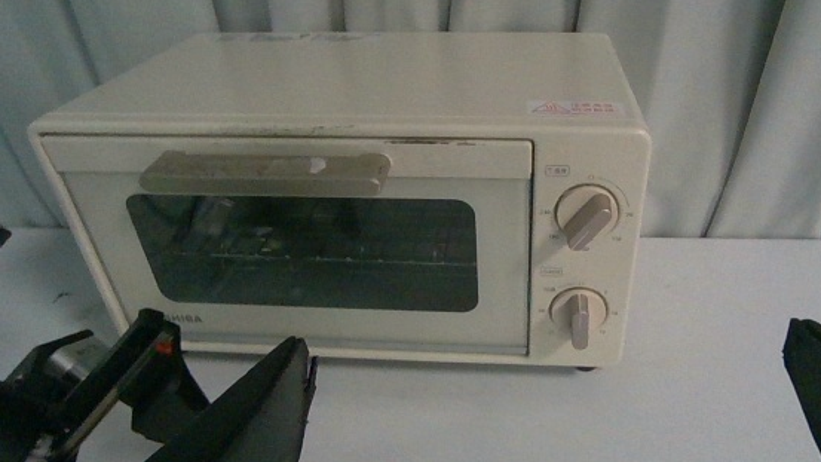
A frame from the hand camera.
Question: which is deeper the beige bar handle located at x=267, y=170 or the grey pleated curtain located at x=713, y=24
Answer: the grey pleated curtain

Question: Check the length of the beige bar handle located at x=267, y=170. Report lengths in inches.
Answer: 5.3 in

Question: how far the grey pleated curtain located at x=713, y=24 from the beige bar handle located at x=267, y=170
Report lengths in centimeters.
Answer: 36.8 cm

